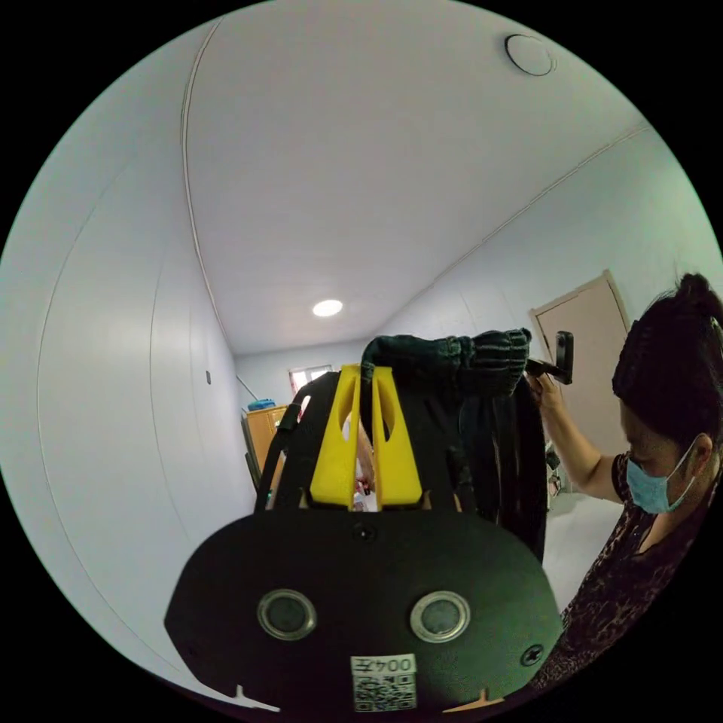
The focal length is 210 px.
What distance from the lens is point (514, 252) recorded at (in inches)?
72.98

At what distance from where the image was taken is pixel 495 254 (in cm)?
204.7

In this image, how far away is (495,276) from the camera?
7.010 feet

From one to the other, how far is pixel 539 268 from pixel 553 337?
760mm

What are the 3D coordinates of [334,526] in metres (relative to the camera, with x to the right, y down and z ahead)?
(-0.008, 0.042, 0.047)

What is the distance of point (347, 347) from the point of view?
442.3cm

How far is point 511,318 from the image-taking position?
2.09 metres

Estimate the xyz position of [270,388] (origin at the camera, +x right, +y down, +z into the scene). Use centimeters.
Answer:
(-165.4, 35.5, 355.4)

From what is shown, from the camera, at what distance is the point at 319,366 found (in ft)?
13.37

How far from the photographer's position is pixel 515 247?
182.1 cm

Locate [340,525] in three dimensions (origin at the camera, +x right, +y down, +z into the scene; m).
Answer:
(-0.006, 0.041, 0.047)

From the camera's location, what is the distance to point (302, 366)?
392.6cm

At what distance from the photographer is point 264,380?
354.6 centimetres
